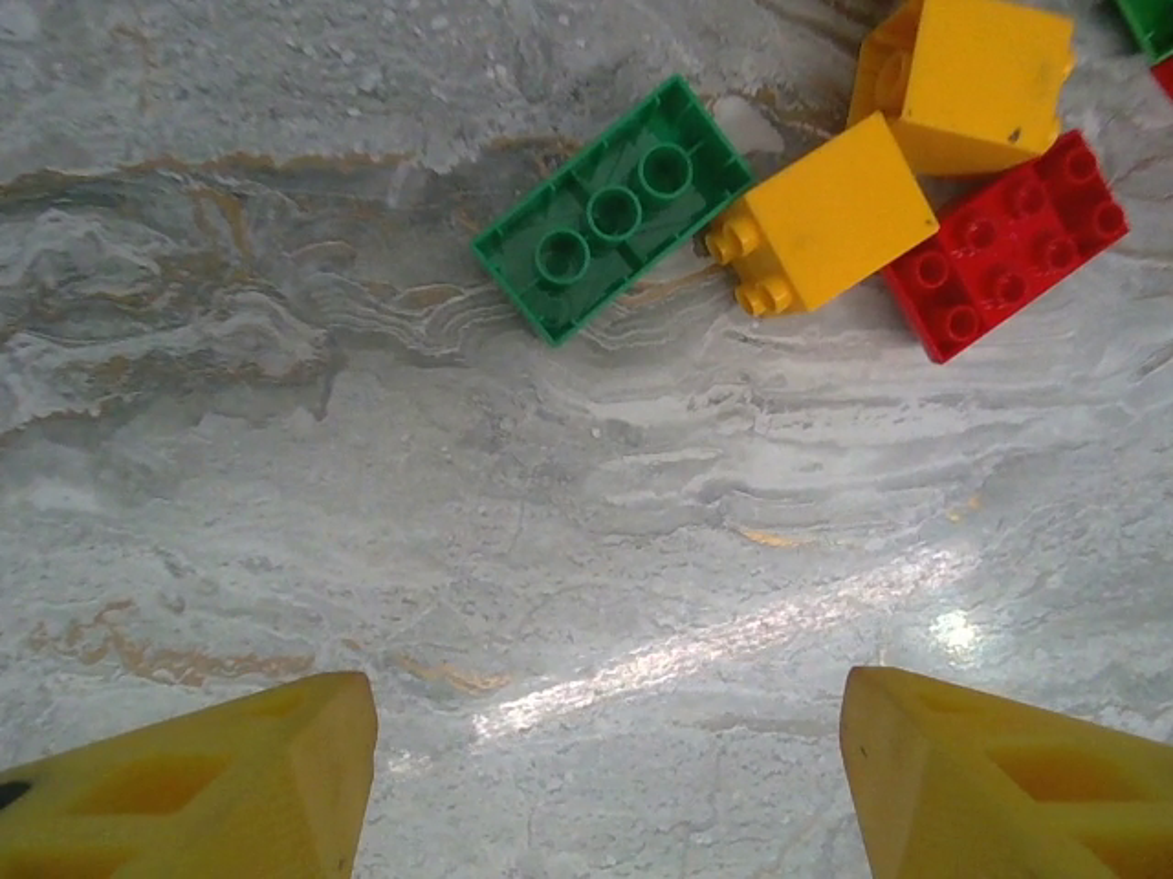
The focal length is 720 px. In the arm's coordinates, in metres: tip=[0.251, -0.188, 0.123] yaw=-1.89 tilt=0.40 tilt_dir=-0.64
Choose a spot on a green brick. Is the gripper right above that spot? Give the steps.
Green brick: at (662, 173)
Going straight down, the gripper lands at: (554, 542)
Offset right in the image ≈ 0.026 m
Offset up in the image ≈ 0.096 m
Image right, in the arm's axes = (cos(yaw), sin(yaw)) = (cos(-1.89), sin(-1.89)) = (-0.314, -0.949)
Image up, in the arm's axes = (-sin(yaw), cos(yaw)) = (0.949, -0.314)
Move = offset right * image right + offset up * image up = 0.026 * (-0.314, -0.949) + 0.096 * (0.949, -0.314) = (0.083, -0.055) m
New position = tip + move = (0.251, -0.188) + (0.083, -0.055) = (0.334, -0.243) m
Distance to move = sqrt(0.083^2 + (-0.055)^2) = 0.100 m
Lined up (within 0.02 m)? 0.100 >= 0.02, so no
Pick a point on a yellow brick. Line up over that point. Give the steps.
Yellow brick: at (836, 215)
Going straight down, the gripper lands at: (554, 542)
Offset right in the image ≈ 0.064 m
Offset up in the image ≈ 0.082 m
Image right, in the arm's axes = (cos(yaw), sin(yaw)) = (cos(-1.89), sin(-1.89)) = (-0.314, -0.949)
Image up, in the arm's axes = (-sin(yaw), cos(yaw)) = (0.949, -0.314)
Move = offset right * image right + offset up * image up = 0.064 * (-0.314, -0.949) + 0.082 * (0.949, -0.314) = (0.058, -0.086) m
New position = tip + move = (0.251, -0.188) + (0.058, -0.086) = (0.309, -0.274) m
Distance to move = sqrt(0.058^2 + (-0.086)^2) = 0.104 m
Lined up to begin with (within 0.02 m)? 0.104 >= 0.02, so no
